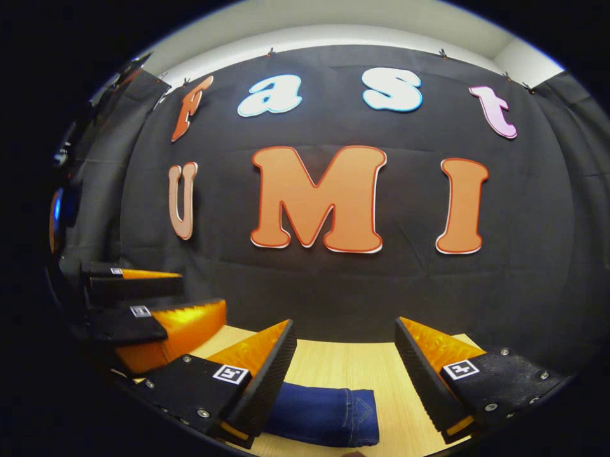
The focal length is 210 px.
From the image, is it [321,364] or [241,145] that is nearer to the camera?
[321,364]

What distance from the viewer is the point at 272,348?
0.336 feet

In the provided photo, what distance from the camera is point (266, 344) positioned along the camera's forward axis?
107 mm

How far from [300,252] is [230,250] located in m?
0.214

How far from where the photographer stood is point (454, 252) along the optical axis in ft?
1.483

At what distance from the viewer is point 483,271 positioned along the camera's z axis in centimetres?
43.7

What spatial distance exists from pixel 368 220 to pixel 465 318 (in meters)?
0.522

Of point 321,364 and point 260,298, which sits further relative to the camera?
point 260,298

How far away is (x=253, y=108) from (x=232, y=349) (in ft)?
2.283

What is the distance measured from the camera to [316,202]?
49.8 cm

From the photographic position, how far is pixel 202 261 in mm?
622

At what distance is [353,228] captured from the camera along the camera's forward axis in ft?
1.609

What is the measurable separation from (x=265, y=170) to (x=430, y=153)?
451 mm

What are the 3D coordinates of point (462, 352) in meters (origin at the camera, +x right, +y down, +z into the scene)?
(0.078, 0.075, 0.062)

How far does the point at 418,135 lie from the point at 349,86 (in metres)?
0.276

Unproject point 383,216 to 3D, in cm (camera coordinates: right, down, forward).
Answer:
(19.4, -3.4, 47.8)

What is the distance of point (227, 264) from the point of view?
574mm

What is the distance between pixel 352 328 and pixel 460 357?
543 millimetres

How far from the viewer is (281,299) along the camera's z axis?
553mm

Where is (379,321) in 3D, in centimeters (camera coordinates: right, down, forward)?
(21.0, 31.4, 51.2)
